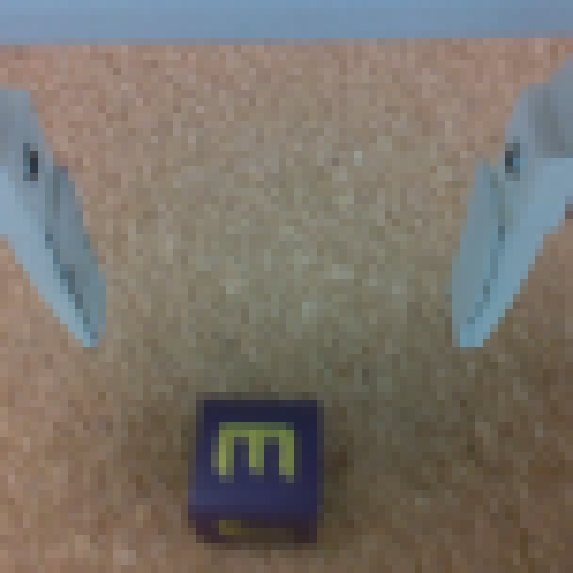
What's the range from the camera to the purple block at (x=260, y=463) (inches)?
Looks like 8.5 in.

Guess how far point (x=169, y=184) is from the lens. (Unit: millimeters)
306 mm from the camera.

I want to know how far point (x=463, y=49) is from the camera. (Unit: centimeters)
About 34.5 cm.

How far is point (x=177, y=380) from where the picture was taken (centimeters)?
Roughly 26.5 cm.

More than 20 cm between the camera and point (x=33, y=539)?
yep

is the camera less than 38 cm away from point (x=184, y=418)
yep

